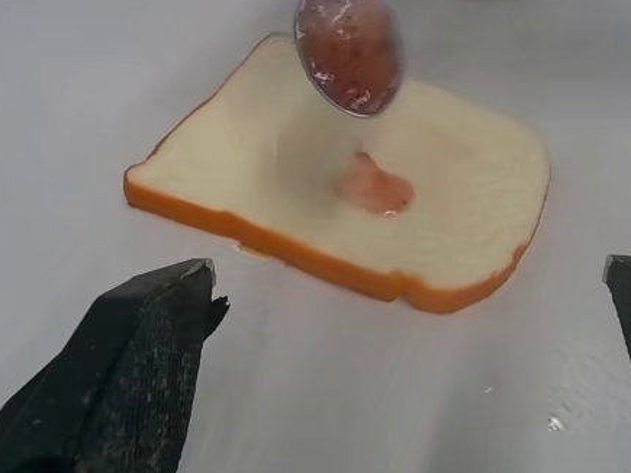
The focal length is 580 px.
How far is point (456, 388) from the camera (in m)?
0.17
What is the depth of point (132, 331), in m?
0.07
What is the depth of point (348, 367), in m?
0.18
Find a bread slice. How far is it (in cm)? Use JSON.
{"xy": [251, 167], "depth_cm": 21.2}
